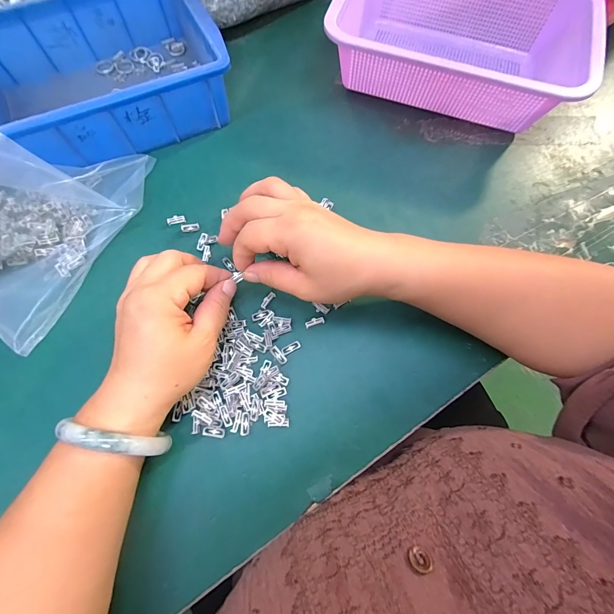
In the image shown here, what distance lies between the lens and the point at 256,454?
9.78 inches

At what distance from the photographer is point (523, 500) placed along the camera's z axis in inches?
7.42

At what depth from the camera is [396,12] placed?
0.387 m

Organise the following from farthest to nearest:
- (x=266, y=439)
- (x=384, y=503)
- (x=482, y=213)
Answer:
(x=482, y=213) → (x=266, y=439) → (x=384, y=503)

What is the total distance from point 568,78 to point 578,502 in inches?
14.51

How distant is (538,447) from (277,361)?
18.4 centimetres

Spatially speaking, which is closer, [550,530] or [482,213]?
[550,530]

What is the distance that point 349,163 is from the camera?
334 millimetres

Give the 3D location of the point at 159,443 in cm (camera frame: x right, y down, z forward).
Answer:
(-9.4, 8.6, 20.9)

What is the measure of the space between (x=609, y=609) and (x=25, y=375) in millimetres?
374

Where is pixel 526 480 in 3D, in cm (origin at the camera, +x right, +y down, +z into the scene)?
(12.6, 9.9, 19.5)

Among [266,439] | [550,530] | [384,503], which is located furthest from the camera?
[266,439]

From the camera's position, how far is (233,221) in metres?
0.239

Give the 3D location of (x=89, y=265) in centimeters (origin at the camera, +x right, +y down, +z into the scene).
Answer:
(-20.2, -4.0, 28.9)

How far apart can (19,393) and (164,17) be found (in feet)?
1.404

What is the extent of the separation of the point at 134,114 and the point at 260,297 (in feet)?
0.703

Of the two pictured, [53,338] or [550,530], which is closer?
[550,530]

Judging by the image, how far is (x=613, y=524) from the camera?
0.534ft

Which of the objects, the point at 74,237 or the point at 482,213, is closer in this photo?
the point at 74,237

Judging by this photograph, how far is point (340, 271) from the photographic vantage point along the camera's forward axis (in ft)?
0.694

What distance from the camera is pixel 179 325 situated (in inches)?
8.09

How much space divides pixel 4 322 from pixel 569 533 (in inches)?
16.02

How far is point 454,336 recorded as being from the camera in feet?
0.935
